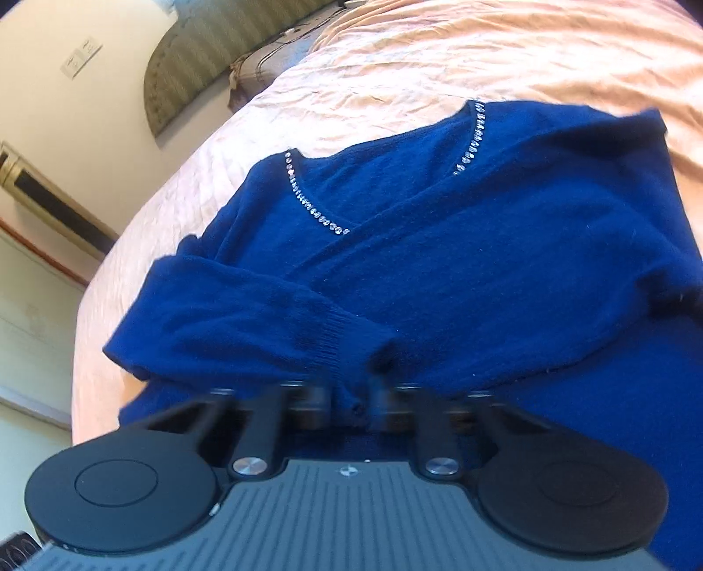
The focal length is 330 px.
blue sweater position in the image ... (439,263)
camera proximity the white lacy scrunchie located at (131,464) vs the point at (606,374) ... no white lacy scrunchie in this image
